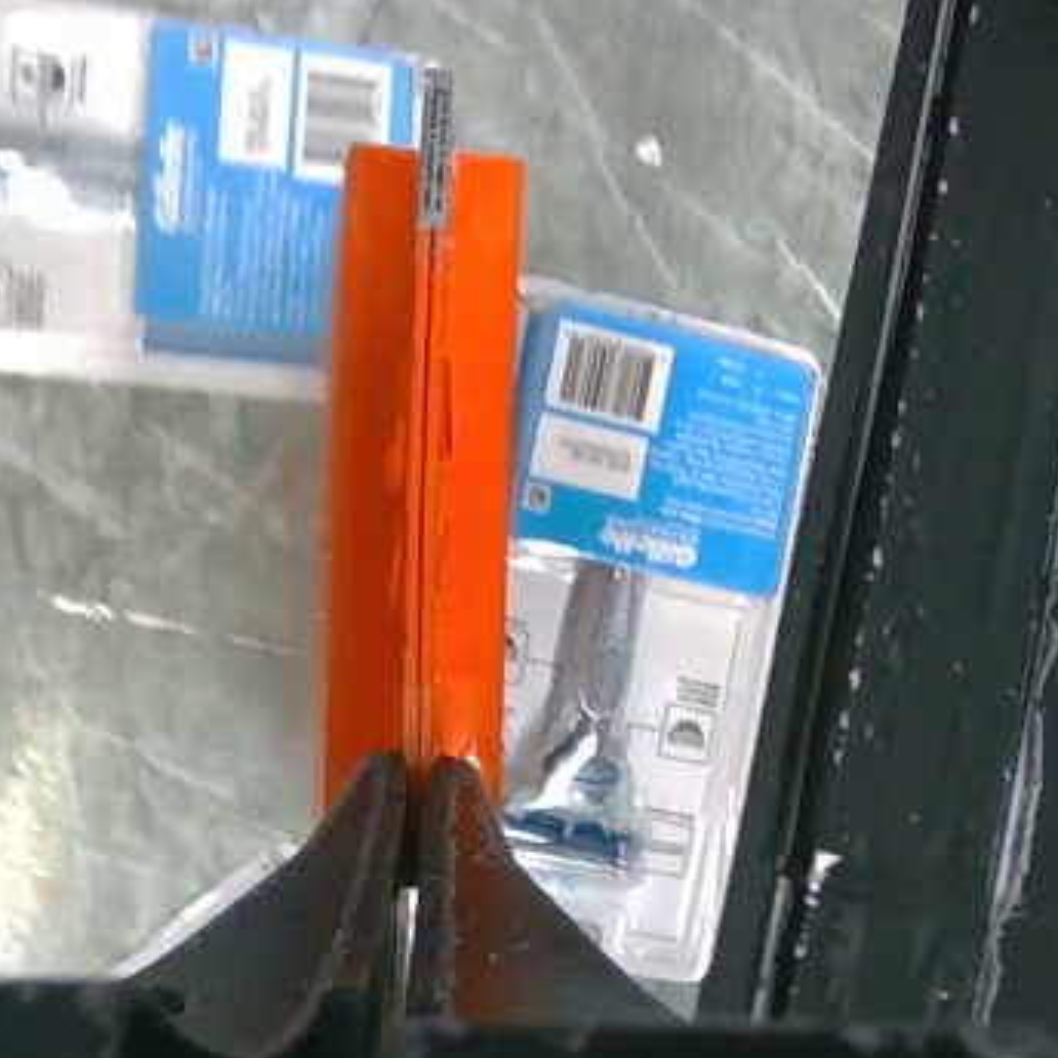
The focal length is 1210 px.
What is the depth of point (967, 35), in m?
0.386
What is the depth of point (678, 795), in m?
0.365
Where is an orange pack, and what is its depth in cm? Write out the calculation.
Pixel: (429, 235)
Edge pixels: (331, 437), (509, 444)
Apparent span = sqrt((509 - 331)^2 + (444 - 437)^2) = 178 px
True span: about 2.3 cm
Depth = focal length * true span / apparent span = 1210 * 2.3 / 178 = 15.6 cm
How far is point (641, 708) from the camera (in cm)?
36.3
